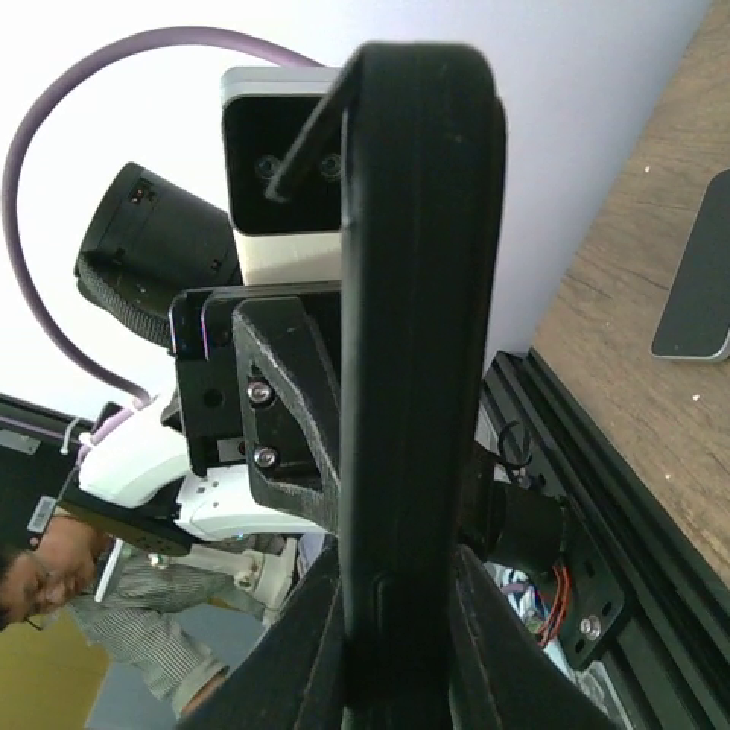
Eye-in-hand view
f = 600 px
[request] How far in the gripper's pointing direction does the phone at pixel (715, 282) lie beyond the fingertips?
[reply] 313 millimeters.
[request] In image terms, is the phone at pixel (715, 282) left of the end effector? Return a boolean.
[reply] False
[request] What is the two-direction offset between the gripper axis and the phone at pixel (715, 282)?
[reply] Right: 215 millimeters / down: 46 millimeters.
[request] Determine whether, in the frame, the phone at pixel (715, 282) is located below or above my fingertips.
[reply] Above.
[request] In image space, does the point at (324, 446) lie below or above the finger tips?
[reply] Above.
